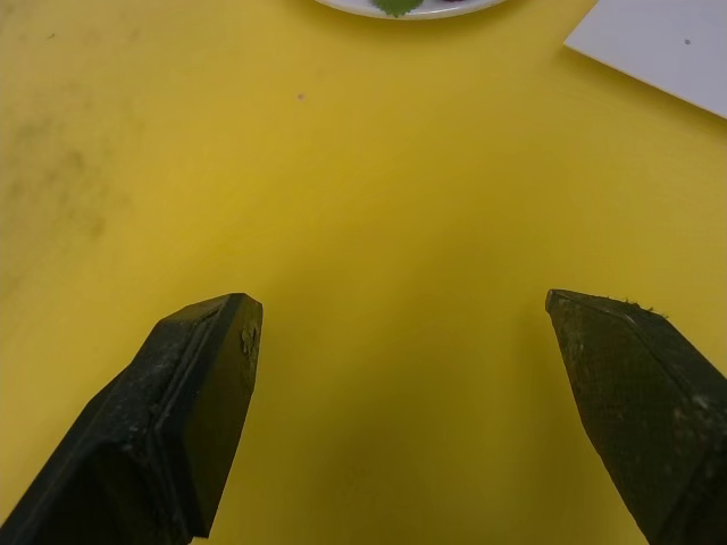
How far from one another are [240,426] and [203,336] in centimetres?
2.2

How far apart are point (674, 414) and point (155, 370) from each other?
7.4 cm

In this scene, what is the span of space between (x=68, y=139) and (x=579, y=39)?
18.9cm

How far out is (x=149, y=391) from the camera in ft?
0.20

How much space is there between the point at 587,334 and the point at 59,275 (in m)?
0.15

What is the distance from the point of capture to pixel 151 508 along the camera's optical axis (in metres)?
0.06

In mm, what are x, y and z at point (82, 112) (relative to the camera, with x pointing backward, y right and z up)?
(-173, -109, 60)

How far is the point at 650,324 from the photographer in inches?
2.91

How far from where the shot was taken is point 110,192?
156 millimetres

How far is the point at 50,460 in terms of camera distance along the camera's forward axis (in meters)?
0.05

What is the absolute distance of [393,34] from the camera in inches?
6.55

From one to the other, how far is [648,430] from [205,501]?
0.222 feet

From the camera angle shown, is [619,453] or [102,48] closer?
[619,453]

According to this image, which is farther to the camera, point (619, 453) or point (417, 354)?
point (417, 354)

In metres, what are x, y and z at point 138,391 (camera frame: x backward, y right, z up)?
(-0.062, -0.031, -0.017)

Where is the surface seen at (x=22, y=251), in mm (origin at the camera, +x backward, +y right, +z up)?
(-149, -114, 5)

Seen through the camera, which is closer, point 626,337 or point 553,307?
point 626,337

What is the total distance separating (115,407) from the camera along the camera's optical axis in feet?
0.20

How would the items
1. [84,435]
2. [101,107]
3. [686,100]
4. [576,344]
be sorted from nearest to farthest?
[84,435], [576,344], [686,100], [101,107]

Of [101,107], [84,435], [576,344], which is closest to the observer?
[84,435]

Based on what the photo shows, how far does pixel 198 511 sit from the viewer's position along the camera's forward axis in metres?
0.06

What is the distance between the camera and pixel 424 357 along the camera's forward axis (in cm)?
10.9

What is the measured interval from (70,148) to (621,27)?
8.06 inches
